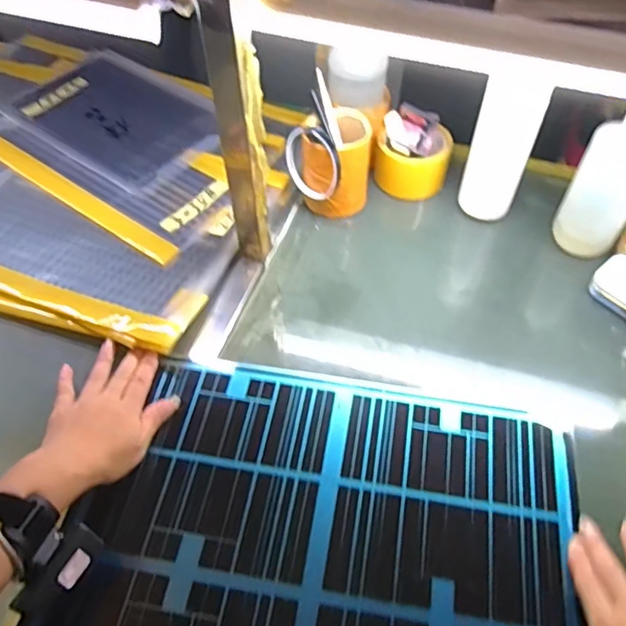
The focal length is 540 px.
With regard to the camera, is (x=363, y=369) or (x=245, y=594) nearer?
(x=245, y=594)

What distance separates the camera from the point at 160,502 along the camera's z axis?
0.478 meters

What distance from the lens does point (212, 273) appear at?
0.629 metres

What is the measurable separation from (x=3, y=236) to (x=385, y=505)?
1.778ft

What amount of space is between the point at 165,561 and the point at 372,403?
239 millimetres

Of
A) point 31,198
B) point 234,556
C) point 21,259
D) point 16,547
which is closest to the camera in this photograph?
point 16,547

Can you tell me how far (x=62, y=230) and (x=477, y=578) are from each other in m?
0.596

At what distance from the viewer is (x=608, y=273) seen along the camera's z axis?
0.607 m

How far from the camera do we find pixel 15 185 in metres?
0.722

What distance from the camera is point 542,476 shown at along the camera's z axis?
49.1 centimetres

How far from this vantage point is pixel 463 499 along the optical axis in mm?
479

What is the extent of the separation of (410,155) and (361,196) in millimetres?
80

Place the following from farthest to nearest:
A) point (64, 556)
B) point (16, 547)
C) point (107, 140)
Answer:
1. point (107, 140)
2. point (64, 556)
3. point (16, 547)

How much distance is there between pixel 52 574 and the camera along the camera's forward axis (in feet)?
1.300

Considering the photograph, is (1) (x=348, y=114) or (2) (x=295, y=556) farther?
(1) (x=348, y=114)

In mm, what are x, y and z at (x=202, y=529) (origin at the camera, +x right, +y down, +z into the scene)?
(-97, 191, 465)

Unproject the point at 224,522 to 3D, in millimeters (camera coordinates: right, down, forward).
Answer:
(-78, 186, 466)

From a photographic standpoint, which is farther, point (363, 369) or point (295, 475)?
point (363, 369)

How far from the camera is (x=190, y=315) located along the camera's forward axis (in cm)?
57.9

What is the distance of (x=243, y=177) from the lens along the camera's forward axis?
0.566 metres

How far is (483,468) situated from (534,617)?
12.9 centimetres

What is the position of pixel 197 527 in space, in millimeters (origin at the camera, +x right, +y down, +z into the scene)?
(-102, 189, 466)

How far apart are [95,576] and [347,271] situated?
0.416 m
